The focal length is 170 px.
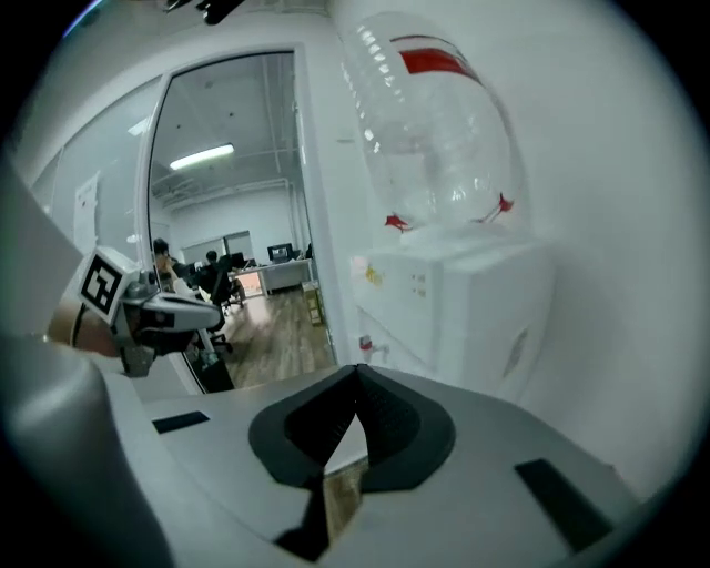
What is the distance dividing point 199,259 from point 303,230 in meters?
3.035

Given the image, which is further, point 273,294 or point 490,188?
point 273,294

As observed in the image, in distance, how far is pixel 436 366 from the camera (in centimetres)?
14.1

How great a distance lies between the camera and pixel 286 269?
4.201 meters

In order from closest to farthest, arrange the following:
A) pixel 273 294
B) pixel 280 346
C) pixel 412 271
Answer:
pixel 412 271
pixel 280 346
pixel 273 294

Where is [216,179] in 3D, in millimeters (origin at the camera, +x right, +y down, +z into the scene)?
(-3351, -2540, 2984)

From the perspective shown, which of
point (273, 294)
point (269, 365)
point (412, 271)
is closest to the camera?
point (412, 271)

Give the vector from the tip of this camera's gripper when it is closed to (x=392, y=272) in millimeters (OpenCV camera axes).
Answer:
(48, -66, 76)

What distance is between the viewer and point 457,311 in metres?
0.112

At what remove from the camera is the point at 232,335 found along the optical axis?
1.994 meters

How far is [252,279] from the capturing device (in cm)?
398.5

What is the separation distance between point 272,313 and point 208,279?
1315mm

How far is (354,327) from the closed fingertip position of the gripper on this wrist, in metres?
0.818

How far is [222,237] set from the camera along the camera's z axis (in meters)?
3.643

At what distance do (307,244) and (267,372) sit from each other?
3.506 metres

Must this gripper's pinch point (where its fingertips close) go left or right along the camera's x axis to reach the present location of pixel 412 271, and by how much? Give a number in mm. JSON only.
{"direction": "right", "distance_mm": 59}

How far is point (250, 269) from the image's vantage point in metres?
3.689

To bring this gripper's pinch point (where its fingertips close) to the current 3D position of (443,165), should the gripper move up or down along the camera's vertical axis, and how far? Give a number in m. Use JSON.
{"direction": "up", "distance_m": 0.222}

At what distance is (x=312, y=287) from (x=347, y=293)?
50.22 inches

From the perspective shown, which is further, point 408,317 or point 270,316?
point 270,316

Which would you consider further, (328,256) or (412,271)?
(328,256)

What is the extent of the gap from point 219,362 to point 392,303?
1.346 m

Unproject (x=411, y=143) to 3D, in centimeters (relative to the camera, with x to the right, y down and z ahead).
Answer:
(8.3, -21.0, 20.2)

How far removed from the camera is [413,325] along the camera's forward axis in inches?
6.42

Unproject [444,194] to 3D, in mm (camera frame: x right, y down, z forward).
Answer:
(135, -136, 221)

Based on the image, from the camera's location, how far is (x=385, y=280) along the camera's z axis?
0.201 m

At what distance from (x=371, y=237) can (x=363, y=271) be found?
614 mm
